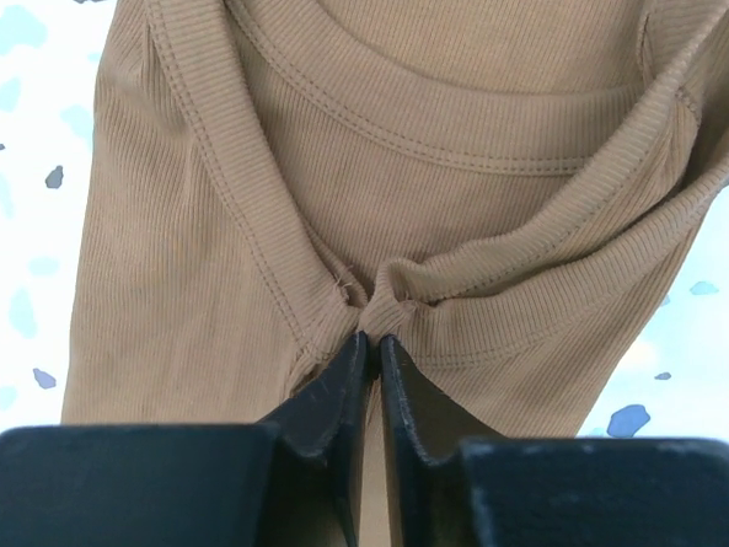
Prompt: Any idea how far the surface at (723, 427) is from the surface at (244, 187)? Measure in millimetres.
Response: 184 mm.

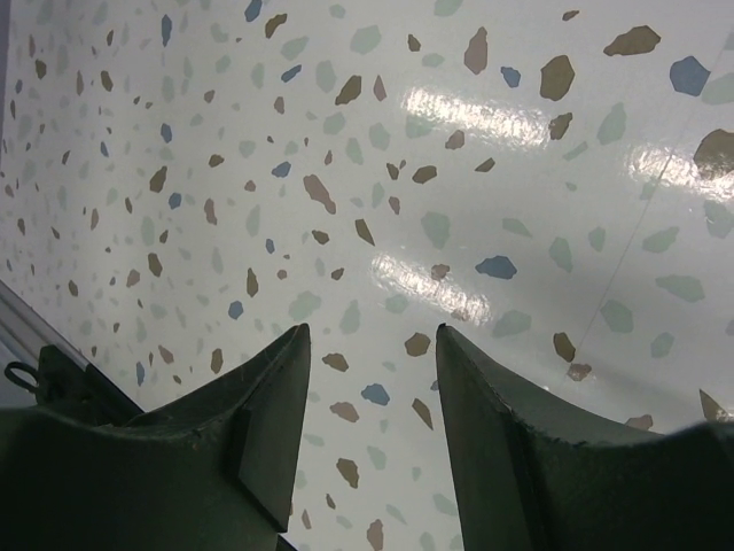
Prompt: Any idea how far the surface at (213, 189) is from the surface at (57, 410)? Measure in millimetres.
Response: 263 mm.

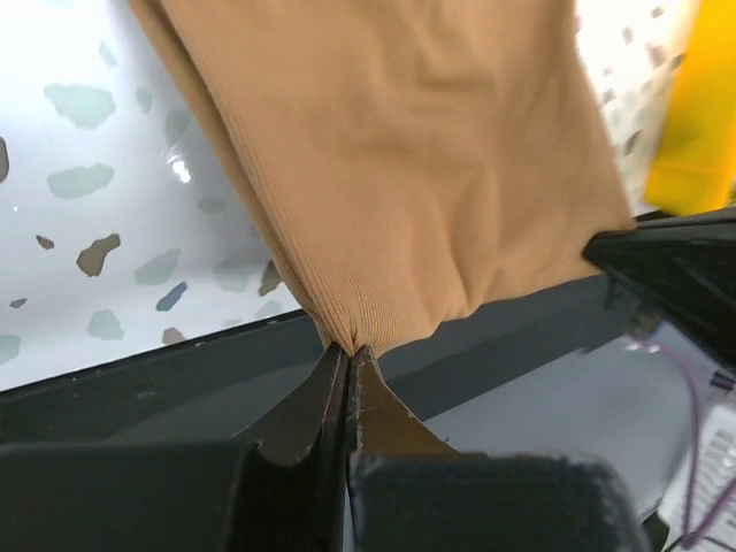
Prompt: Any idea how far the surface at (384, 102) is from the surface at (457, 444)? Measure in millimetres.
Response: 267 mm.

